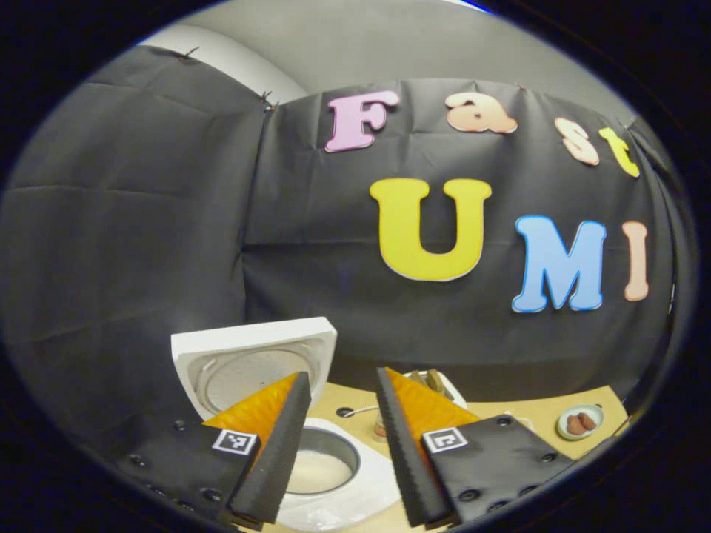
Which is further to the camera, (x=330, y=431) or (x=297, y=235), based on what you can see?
(x=297, y=235)

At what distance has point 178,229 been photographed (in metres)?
0.584

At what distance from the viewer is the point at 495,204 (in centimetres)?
58.7

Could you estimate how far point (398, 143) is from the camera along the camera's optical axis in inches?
26.48

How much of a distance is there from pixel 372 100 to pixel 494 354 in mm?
1085

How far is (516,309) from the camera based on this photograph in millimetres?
575

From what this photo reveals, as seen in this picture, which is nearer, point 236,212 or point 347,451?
point 347,451

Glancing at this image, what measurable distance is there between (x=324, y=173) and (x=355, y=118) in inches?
11.06

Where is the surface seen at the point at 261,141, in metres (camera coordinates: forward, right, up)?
(0.848, -0.407, 0.637)

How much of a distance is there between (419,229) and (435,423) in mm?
646

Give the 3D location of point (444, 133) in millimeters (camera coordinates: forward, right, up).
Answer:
(619, 295, 493)

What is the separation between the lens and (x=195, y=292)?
646mm

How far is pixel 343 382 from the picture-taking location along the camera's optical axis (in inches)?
30.19

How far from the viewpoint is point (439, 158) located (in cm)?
63.5

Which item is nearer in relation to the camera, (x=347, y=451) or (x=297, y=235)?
(x=347, y=451)

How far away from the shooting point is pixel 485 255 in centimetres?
60.6

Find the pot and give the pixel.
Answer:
[321, 463]

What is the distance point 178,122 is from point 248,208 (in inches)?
20.17
